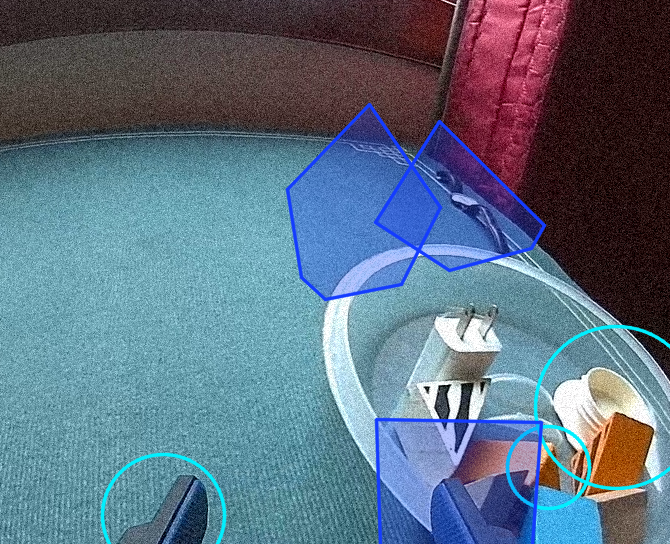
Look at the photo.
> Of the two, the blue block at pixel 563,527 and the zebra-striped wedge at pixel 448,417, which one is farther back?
the zebra-striped wedge
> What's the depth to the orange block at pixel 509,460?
16.3 cm
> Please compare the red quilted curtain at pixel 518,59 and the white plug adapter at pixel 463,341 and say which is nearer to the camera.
the white plug adapter
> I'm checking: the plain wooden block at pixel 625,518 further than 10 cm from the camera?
yes
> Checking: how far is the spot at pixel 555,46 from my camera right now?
38.1 cm
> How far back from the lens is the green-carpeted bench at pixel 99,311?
21.2 cm
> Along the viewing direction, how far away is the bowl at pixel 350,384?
15.9 cm
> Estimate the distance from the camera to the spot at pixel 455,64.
53.0 cm
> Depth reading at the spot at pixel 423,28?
57.2 cm
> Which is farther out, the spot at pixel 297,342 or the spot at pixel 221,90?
the spot at pixel 221,90
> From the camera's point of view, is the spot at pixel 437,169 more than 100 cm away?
no
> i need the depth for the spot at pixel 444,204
44.5 cm
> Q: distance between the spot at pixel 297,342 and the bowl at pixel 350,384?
6.9 cm
